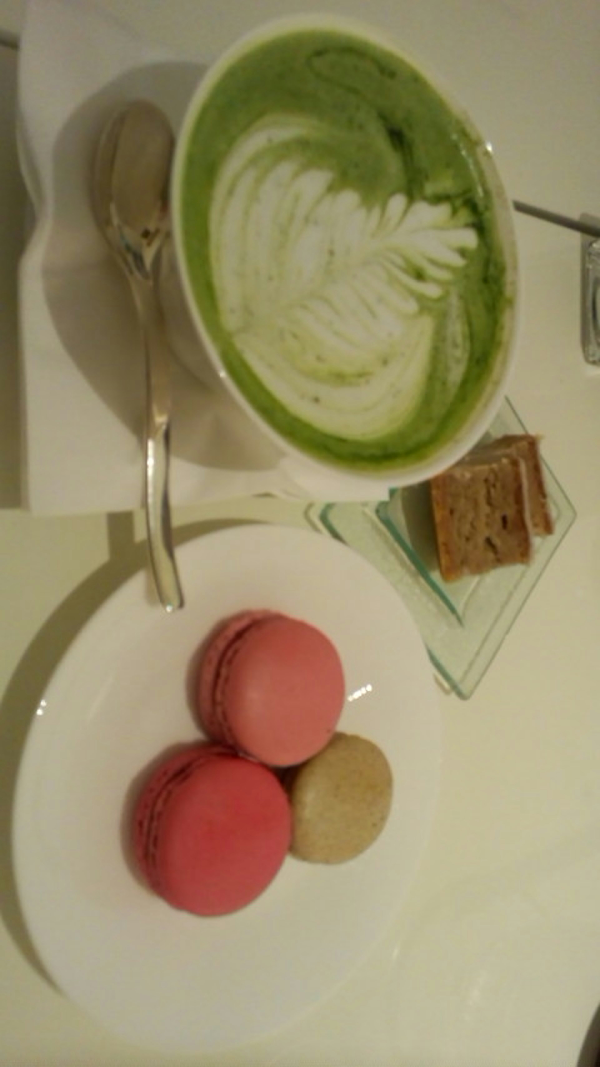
Is the beige macaron at (340, 800) nearer the camera than the square glass plate at (421, 581), or is it the reverse? Answer in JSON. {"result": "beige macaron"}
Measure the width of the square glass plate at (421, 581) from the image. Measure in centimeters. Answer in JSON. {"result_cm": 6.6}
Tell me the distance from the viewpoint to the white ceramic cup. Measure in centimeters. Answer in JSON. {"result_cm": 25.5}
is the beige macaron at (340, 800) thinner than 6 centimeters across
Answer in JSON. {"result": true}
Check whether the white saucer measures more than 26 centimeters from side to side. Answer in JSON. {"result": false}
Would a ruler show the pink macaron at (211, 829) as wider than 2 centimeters? Answer in JSON. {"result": true}
dist the white ceramic cup at (373, 241) to the beige macaron at (340, 800) (centimeters)? Answer in JSON. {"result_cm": 15.2}
What's the z-distance of the metal teaspoon from the camera (centimeters)? Answer in JSON. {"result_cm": 23.4}
